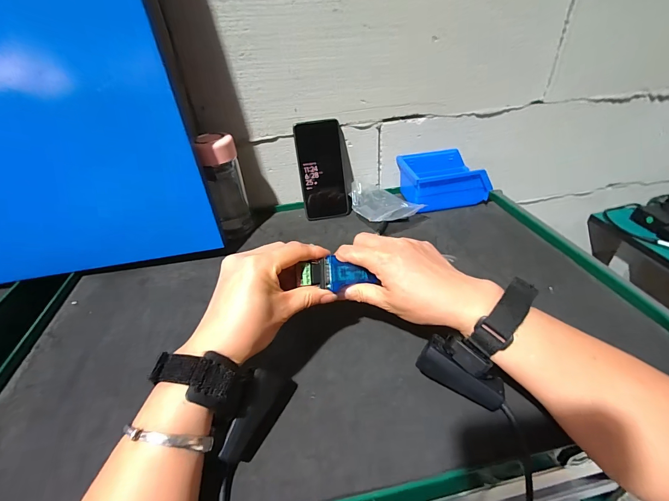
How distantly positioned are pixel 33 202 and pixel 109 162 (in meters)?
0.204

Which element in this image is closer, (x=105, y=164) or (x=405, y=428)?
(x=405, y=428)

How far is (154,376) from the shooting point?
231mm

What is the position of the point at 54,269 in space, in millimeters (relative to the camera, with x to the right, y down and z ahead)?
(-566, 38, 649)

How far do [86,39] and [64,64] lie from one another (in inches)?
3.27

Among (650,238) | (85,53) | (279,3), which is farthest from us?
(85,53)

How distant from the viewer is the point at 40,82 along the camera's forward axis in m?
0.696

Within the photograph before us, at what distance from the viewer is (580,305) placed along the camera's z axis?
1.223 ft

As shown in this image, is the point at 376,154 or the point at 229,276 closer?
the point at 229,276

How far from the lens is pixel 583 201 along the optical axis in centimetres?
72.0

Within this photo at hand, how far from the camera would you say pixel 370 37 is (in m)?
0.482

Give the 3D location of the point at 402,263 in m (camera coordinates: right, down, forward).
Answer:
(0.061, 0.012, 0.291)

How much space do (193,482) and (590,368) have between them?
0.949 feet

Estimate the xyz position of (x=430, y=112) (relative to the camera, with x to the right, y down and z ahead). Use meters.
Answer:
(0.168, -0.242, 0.560)

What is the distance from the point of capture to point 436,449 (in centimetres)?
25.8

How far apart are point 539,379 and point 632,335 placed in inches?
7.04

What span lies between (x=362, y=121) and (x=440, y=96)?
0.459 ft

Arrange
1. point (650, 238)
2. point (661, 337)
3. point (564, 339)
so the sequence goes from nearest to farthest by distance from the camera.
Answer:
point (564, 339) → point (661, 337) → point (650, 238)

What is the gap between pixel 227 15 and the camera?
0.434m

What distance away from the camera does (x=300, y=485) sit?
0.244 metres

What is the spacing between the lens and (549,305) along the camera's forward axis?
0.385 metres

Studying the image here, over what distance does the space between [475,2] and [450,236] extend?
352 millimetres

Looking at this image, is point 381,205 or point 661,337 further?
point 381,205
